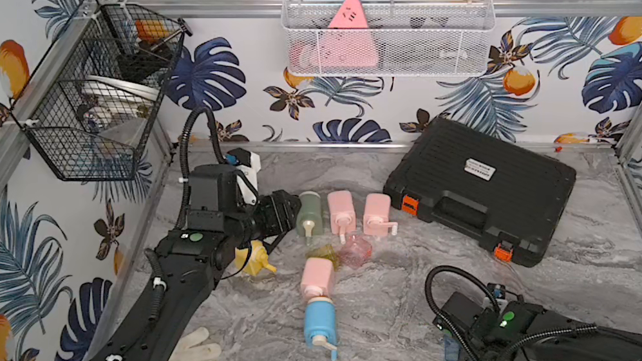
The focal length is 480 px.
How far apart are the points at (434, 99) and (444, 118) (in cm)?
7.4
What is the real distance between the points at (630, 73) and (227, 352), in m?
1.062
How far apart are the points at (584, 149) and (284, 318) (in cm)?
88.8
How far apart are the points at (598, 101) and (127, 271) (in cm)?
117.3
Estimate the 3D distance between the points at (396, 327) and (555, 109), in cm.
68.0
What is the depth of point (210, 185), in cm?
63.2
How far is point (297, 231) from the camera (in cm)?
106.1
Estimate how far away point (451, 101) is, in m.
1.184
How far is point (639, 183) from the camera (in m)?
1.216
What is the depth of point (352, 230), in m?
1.063
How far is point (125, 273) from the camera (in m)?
1.059
